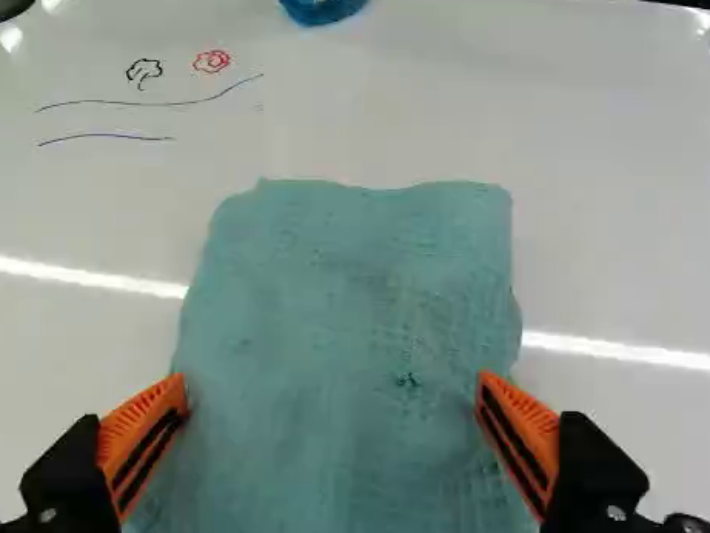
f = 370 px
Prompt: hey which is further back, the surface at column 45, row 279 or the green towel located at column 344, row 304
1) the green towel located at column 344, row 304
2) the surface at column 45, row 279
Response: 2

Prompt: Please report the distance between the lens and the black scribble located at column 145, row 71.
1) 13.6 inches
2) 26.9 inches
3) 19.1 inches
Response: 1

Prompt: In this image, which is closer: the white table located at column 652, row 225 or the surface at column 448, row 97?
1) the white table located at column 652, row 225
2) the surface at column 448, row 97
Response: 1

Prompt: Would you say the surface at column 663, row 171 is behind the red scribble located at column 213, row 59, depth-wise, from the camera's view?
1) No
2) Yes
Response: 1

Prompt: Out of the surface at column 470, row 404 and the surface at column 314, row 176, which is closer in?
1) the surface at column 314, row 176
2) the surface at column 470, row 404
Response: 2

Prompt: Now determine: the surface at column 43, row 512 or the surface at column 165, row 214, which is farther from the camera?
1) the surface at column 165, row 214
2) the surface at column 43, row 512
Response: 1

